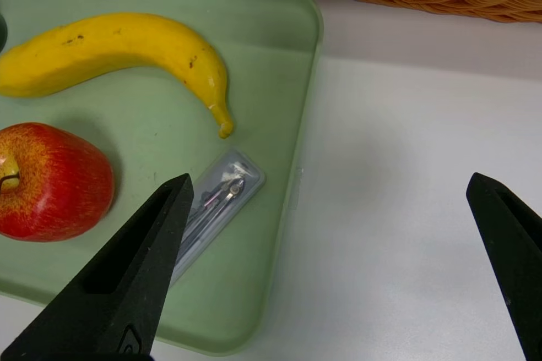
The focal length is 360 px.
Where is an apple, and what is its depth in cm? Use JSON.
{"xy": [39, 172], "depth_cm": 21.4}
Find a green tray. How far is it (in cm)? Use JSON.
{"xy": [132, 110], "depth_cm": 28.4}
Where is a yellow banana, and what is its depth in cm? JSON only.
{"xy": [108, 43], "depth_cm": 25.2}
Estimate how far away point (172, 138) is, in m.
0.276
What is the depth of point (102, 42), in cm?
25.3
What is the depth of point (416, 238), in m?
0.245
